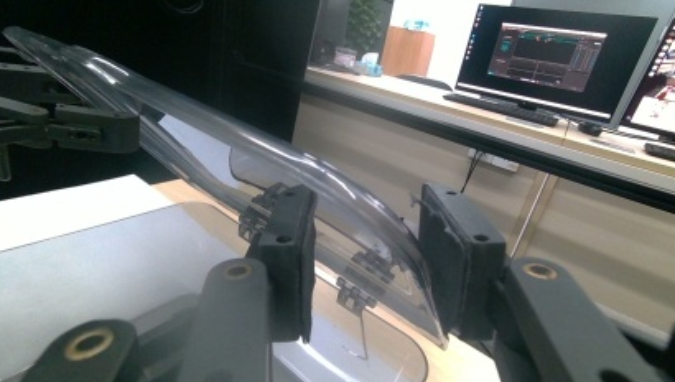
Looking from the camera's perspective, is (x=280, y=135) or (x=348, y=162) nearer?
(x=280, y=135)

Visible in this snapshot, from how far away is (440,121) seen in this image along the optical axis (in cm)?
99.3

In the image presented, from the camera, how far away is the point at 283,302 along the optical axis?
0.255 ft

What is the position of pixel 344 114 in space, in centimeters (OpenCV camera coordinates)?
(3.2, -33.4, 155.9)

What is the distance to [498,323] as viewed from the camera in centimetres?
7.4

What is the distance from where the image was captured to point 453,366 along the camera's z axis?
0.35 metres

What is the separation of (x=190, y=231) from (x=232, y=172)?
0.18 metres

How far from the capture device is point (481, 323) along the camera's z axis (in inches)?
3.05

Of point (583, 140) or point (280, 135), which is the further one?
point (280, 135)

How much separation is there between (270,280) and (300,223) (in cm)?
1.5

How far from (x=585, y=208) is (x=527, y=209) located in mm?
167

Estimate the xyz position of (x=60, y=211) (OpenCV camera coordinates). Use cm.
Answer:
(-33.6, 2.5, 42.7)

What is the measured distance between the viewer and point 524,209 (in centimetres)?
124.7

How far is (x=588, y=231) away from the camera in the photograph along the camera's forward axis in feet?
3.81

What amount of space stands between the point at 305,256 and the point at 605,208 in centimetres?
134.1

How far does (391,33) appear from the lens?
142.42 inches

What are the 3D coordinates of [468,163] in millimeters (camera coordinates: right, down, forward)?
(475, -99, 1297)

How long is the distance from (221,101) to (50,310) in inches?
49.97

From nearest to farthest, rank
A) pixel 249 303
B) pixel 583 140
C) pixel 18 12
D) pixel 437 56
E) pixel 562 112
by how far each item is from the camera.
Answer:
1. pixel 249 303
2. pixel 18 12
3. pixel 583 140
4. pixel 562 112
5. pixel 437 56

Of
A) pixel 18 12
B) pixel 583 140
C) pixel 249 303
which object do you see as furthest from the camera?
pixel 583 140

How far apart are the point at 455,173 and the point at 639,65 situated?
0.71m

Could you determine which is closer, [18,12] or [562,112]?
[18,12]

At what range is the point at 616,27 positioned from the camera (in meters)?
1.23
